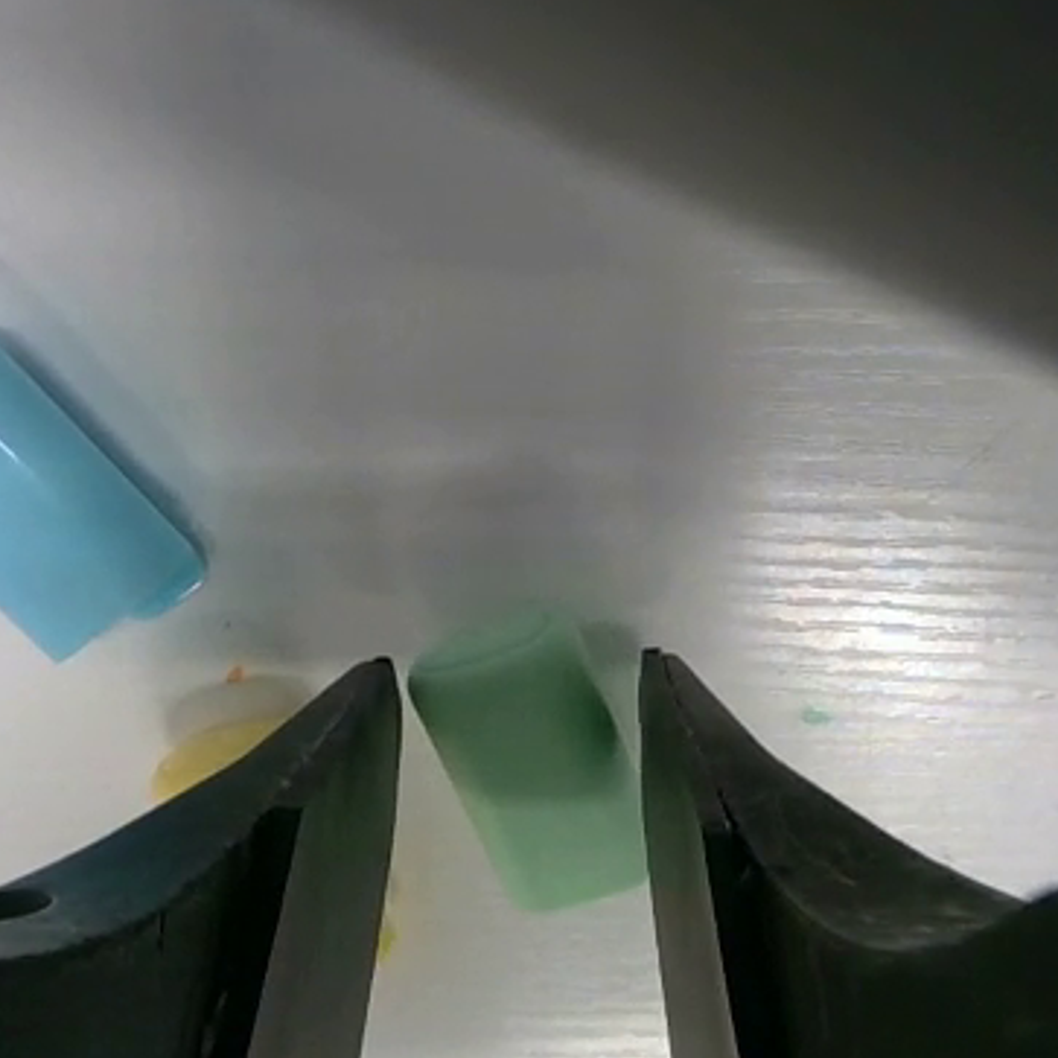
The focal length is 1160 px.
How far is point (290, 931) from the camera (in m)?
0.084
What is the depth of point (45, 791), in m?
0.175
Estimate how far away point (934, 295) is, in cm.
13.9
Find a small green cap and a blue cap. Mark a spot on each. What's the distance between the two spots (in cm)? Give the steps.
Small green cap: at (531, 762), depth ≈ 14.7 cm
Blue cap: at (16, 491), depth ≈ 13.7 cm
Difference across the image ≈ 7.0 cm
Depth difference = 14.7 - 13.7 = 1.0 cm
Straight-line distance = √(difference across the image² + depth difference²) = √(7.0² + 1.0²) = 7.1 cm
